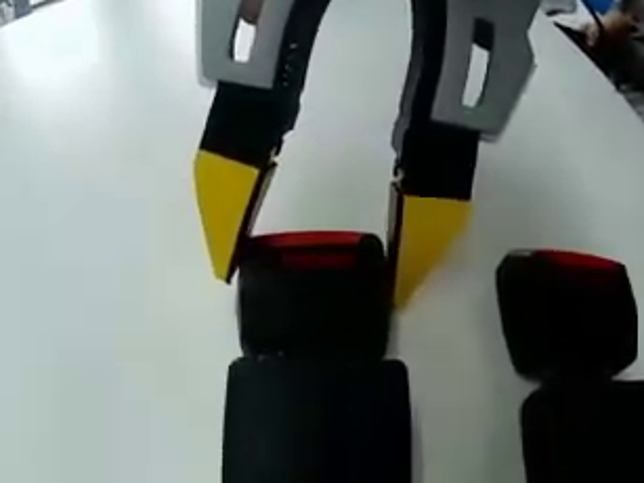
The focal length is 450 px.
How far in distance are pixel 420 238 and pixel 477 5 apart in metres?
0.078

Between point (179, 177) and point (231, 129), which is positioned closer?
point (231, 129)

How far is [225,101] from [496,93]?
0.267ft

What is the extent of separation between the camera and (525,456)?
0.118 metres

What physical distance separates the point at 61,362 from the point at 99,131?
0.155 m

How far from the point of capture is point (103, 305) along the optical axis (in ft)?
0.537

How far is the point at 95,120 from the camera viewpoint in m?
0.253

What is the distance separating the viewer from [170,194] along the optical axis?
0.204 metres

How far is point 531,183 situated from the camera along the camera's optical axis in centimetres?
21.6

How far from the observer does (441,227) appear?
0.142 meters

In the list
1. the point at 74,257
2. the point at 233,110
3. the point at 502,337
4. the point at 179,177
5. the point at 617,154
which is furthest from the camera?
the point at 617,154

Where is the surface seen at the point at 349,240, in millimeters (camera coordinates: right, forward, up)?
(9, 153, 0)

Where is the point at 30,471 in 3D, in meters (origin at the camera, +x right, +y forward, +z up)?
(-0.106, 0.119, -0.075)

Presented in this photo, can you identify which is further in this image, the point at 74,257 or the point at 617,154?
the point at 617,154

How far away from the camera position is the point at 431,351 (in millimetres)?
152

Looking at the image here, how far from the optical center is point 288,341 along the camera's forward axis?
0.138 metres

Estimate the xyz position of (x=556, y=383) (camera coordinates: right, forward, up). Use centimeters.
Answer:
(7.6, 12.4, -4.1)

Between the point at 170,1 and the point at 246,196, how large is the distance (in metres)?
0.383

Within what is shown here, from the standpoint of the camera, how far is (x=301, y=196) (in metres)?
0.201

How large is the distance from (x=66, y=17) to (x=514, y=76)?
521mm

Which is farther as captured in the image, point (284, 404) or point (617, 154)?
point (617, 154)

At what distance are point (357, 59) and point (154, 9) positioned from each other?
0.242 m

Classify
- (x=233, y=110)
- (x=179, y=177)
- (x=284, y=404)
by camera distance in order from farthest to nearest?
(x=179, y=177)
(x=233, y=110)
(x=284, y=404)
